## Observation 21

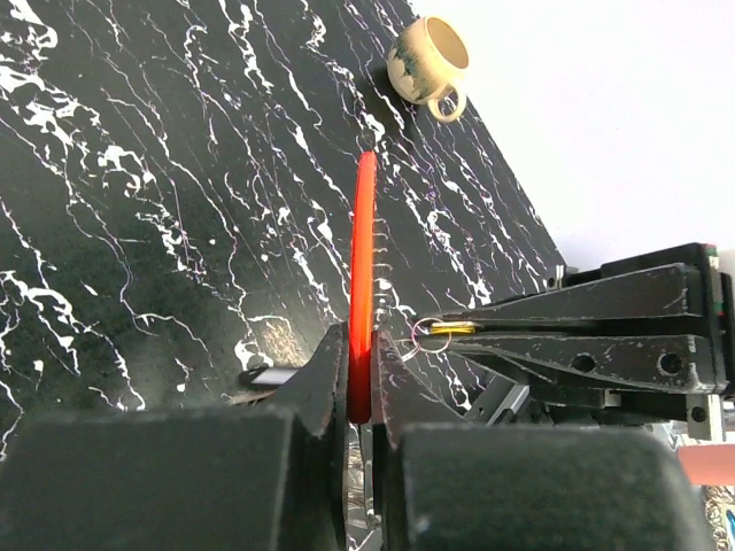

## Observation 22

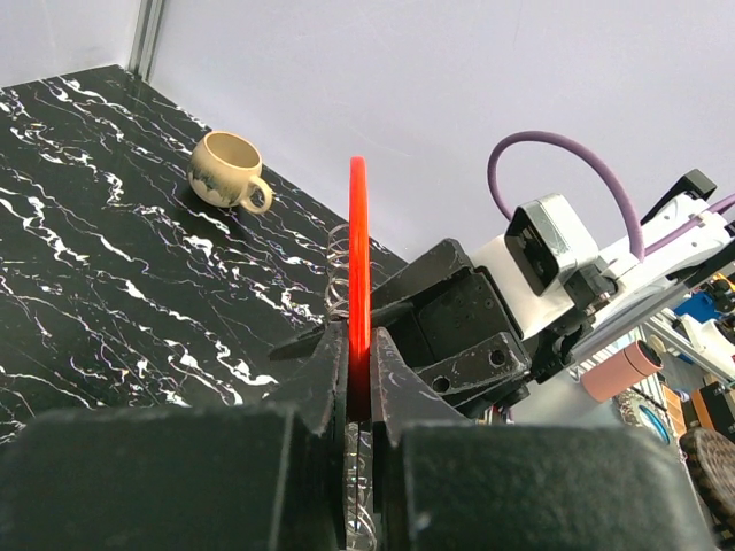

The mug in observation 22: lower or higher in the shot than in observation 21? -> Lower
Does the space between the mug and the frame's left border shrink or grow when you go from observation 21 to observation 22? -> Shrink
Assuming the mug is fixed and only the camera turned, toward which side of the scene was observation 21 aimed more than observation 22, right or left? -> Left
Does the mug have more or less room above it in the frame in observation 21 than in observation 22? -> Less
